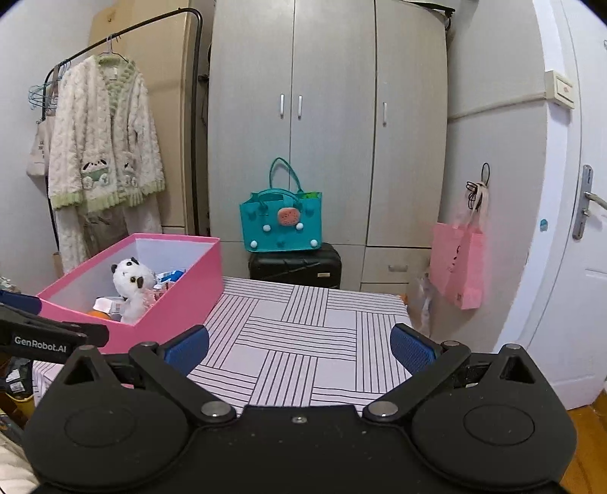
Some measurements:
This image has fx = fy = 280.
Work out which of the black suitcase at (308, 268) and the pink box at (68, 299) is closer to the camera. pink box
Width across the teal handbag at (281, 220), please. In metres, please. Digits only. 0.291
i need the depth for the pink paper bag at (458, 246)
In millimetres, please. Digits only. 886
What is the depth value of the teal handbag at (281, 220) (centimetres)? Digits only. 98.8
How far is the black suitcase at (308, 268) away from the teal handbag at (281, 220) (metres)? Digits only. 0.201
